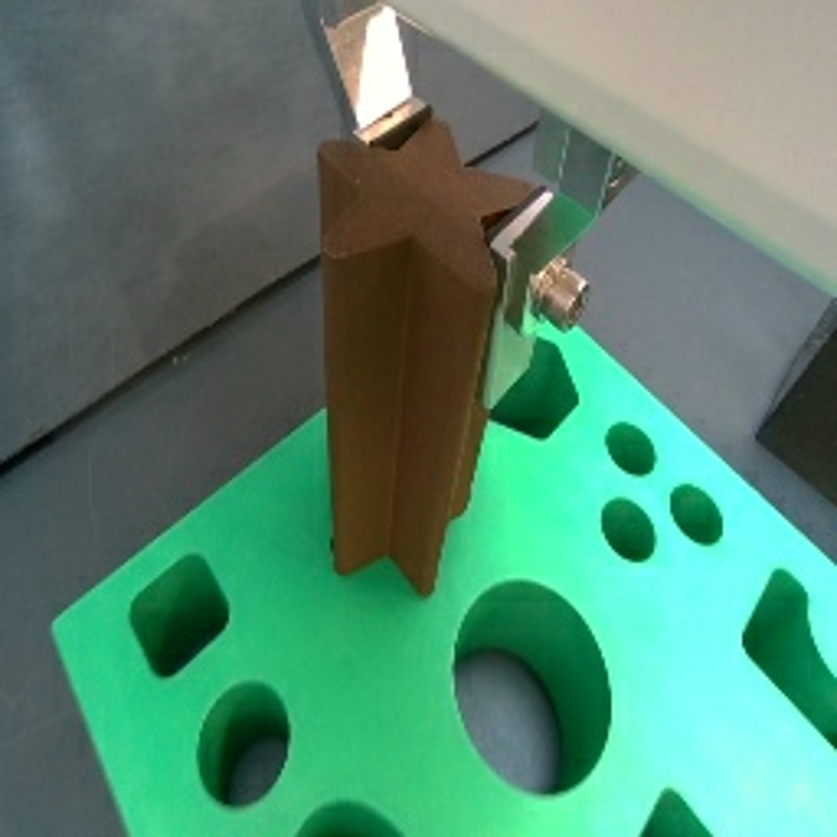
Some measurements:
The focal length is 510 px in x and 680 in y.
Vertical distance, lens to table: 21 centimetres.
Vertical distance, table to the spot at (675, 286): 0 centimetres.
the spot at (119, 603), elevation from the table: 5 centimetres.
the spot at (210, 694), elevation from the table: 5 centimetres.
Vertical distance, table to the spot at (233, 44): 9 centimetres.
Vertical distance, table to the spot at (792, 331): 0 centimetres.
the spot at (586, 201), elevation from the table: 16 centimetres.
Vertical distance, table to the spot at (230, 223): 3 centimetres.
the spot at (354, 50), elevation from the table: 16 centimetres.
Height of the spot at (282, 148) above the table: 5 centimetres.
